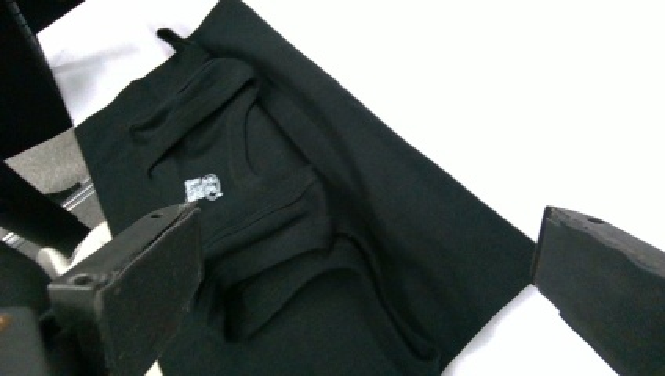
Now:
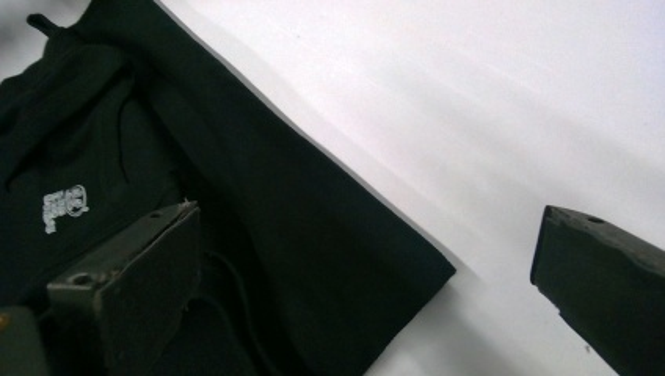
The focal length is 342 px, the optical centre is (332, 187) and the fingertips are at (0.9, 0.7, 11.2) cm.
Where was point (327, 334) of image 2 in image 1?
[442, 304]
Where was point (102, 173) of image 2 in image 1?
[231, 165]
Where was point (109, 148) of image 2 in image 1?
[237, 144]
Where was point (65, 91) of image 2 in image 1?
[204, 96]
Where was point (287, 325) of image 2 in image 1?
[408, 295]
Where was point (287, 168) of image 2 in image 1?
[402, 171]
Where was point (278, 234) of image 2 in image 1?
[397, 223]
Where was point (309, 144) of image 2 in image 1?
[421, 153]
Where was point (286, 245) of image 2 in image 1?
[404, 232]
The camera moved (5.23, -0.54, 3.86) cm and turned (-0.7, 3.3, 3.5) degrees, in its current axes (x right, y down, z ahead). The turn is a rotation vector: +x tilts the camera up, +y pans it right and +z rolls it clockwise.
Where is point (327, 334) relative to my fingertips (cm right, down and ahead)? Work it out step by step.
Match in image 1: (442, 304)
Lens distortion: small
With the camera's turn undone = (442, 304) rotated by (0.7, -3.3, -3.5) degrees = (427, 291)
Disparity in x = 427 - 327 = 100 px
Pixels from centre = 427 - 332 = 95 px
Depth = (focal length × move right - pixels from centre × move ahead) / disparity = (342 × 5.23 - 95 × 3.86) / 100 = (1788.66 - 366.7) / 100 = 1421.96 / 100 = 14.2 cm
Right of the camera = (x - centre x) × depth / focal length = (327 - 332) × 14.2 / 342 = -0.2 cm
Down from the camera = (y - centre y) × depth / focal length = (334 - 187) × 14.2 / 342 = 6.1 cm
From the fingertips = (right, down, depth) - fingertips = (-0.2, 6.1, 14.2) - (0.9, 0.7, 11.2) = (-1.1, 5.4, 3.0) cm
Between the fingers? no
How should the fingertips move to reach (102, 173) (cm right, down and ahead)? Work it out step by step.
Match in image 1: (231, 165)
Lens distortion: small
With the camera's turn undone = (231, 165) rotated by (0.7, -3.3, -3.5) degrees = (208, 167)
Disparity in x = 208 - 102 = 106 px
Pixels from centre = 208 - 332 = -124 px
Depth = (focal length × move right - pixels from centre × move ahead) / disparity = (342 × 5.23 - (-124) × 3.86) / 106 = (1788.66 - (-478.64)) / 106 = 2267.3 / 106 = 21.4 cm
Right of the camera = (x - centre x) × depth / focal length = (102 - 332) × 21.4 / 342 = -14.4 cm
Down from the camera = (y - centre y) × depth / focal length = (173 - 187) × 21.4 / 342 = -0.9 cm
From the fingertips = (right, down, depth) - fingertips = (-14.4, -0.9, 21.4) - (0.9, 0.7, 11.2) = (-15.3, -1.6, 10.2) cm
Between the fingers? no
